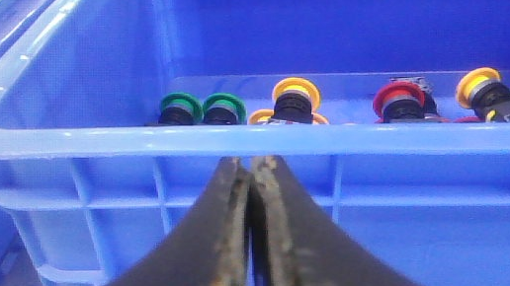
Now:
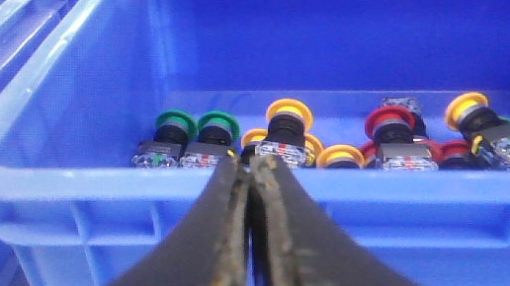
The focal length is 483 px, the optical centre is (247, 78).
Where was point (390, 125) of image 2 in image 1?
[400, 101]
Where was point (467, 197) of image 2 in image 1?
[485, 149]
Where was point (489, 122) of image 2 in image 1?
[502, 97]
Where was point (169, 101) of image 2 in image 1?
[173, 86]
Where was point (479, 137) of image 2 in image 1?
[492, 112]
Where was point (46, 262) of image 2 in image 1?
[46, 231]
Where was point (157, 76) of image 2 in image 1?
[161, 60]
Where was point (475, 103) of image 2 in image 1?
[487, 78]
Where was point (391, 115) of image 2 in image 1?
[401, 92]
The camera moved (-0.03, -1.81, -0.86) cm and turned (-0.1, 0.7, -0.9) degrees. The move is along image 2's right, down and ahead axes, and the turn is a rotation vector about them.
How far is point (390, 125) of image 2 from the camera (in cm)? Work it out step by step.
Same point in image 1: (400, 101)
Lens distortion: small
Without the rotation = (400, 101) rotated by (0.1, -0.7, 0.9) degrees = (393, 102)
Disparity in y = 102 - 125 = -23 px
Pixels from centre = 102 - 78 = 24 px
Depth = (focal length · move down - pixels from centre · move ahead) / disparity = (483 · (-1.81) - 24 · (-0.86)) / (-23) = (-874.23 - (-20.64)) / (-23) = -853.59 / (-23) = 37.1 cm
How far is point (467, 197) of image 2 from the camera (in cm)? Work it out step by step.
Same point in image 1: (485, 149)
Lens distortion: small
Without the rotation = (485, 149) rotated by (0.1, -0.7, 0.9) degrees = (477, 151)
Disparity in y = 151 - 197 = -46 px
Pixels from centre = 151 - 78 = 73 px
Depth = (focal length · move down - pixels from centre · move ahead) / disparity = (483 · (-1.81) - 73 · (-0.86)) / (-46) = (-874.23 - (-62.78)) / (-46) = -811.45 / (-46) = 17.6 cm
